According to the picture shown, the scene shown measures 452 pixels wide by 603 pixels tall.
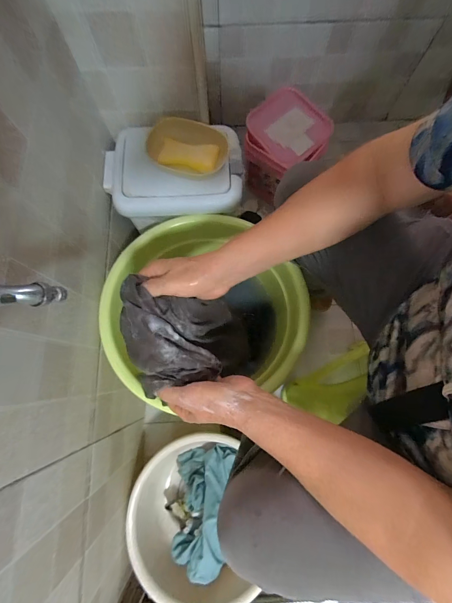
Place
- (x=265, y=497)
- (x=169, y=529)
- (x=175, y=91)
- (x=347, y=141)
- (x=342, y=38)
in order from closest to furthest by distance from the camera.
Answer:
(x=265, y=497)
(x=175, y=91)
(x=169, y=529)
(x=342, y=38)
(x=347, y=141)

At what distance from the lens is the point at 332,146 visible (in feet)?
3.125

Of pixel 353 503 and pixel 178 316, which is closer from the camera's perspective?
pixel 353 503

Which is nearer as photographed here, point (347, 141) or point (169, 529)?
point (169, 529)

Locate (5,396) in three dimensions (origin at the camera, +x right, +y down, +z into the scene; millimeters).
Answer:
(-219, 95, 270)

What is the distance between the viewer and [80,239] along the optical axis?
0.435 meters

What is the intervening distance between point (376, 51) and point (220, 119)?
0.491 metres

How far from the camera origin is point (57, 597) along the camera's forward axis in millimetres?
334

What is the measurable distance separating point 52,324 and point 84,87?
0.426 metres

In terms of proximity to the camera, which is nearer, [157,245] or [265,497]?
[265,497]

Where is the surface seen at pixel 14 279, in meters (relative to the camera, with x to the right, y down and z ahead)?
(-0.223, -0.023, 0.287)

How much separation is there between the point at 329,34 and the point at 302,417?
93.9 cm

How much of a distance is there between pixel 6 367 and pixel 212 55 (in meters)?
0.923

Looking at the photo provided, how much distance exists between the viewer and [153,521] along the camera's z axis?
2.062 ft

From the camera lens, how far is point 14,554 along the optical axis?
0.272 metres

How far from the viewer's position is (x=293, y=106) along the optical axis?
72.2 centimetres

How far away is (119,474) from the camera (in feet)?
1.808

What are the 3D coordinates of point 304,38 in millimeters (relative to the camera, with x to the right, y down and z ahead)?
(209, -698, 720)

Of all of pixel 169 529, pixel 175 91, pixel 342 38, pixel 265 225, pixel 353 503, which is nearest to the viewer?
pixel 353 503

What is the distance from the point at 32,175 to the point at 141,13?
285mm

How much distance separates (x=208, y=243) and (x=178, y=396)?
0.354 meters

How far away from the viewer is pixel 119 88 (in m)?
0.492

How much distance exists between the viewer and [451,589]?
0.189 meters
